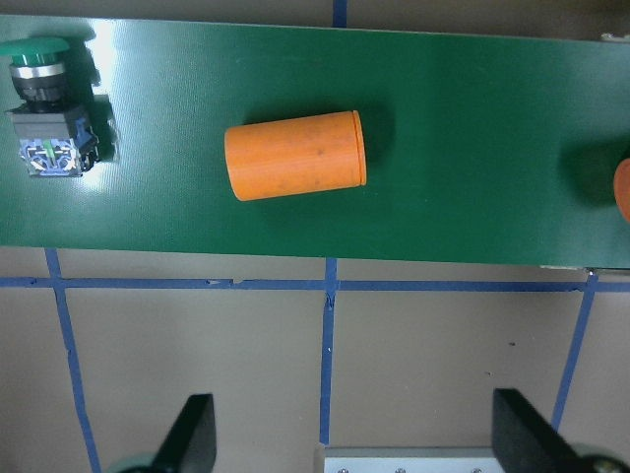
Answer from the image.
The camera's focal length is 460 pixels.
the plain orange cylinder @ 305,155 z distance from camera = 0.263 metres
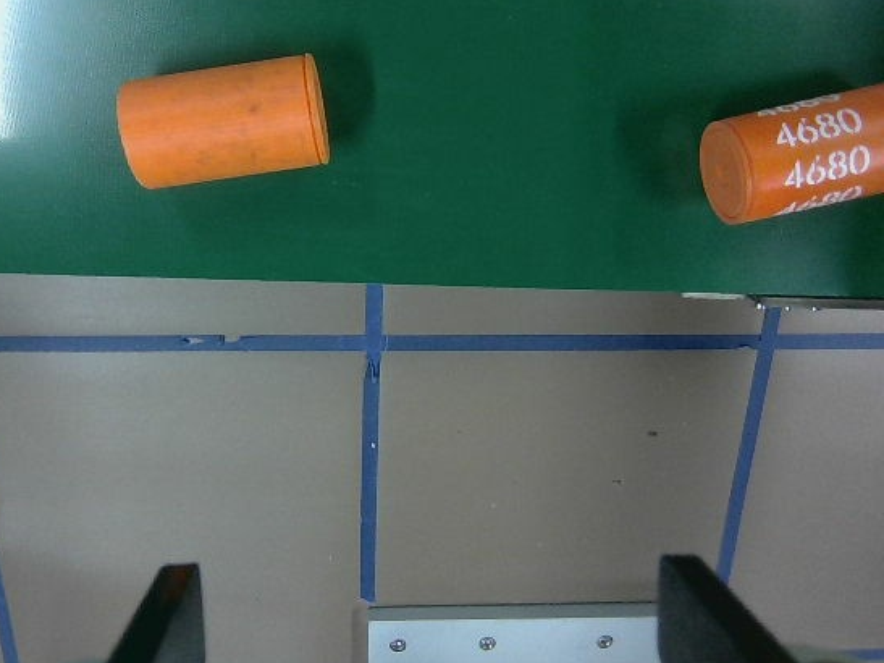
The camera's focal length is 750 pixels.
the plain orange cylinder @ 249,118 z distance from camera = 0.298 metres
